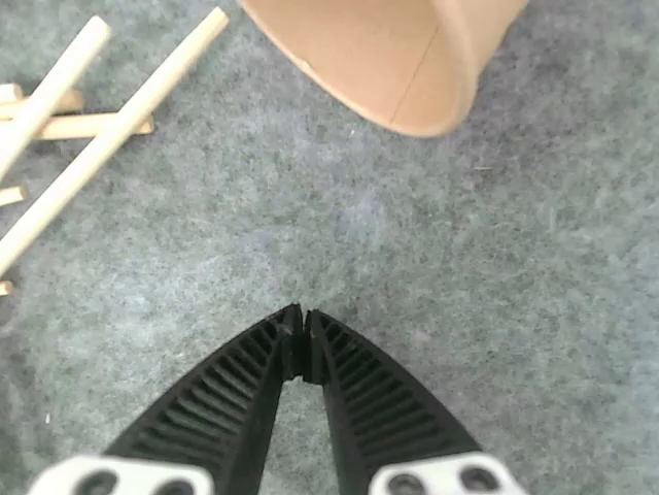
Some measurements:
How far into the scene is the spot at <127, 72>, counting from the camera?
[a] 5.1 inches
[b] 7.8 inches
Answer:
a
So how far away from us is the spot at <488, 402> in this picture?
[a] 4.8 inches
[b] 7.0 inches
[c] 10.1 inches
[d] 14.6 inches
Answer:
a
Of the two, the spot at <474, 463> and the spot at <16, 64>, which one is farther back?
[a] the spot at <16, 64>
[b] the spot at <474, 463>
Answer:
a
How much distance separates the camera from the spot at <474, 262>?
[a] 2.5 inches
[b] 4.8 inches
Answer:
b
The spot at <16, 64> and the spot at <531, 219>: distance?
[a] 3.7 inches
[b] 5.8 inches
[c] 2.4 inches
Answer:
b
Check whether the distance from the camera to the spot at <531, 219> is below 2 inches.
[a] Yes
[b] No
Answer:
b
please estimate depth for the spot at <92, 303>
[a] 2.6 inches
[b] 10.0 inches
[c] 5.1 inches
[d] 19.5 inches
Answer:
c
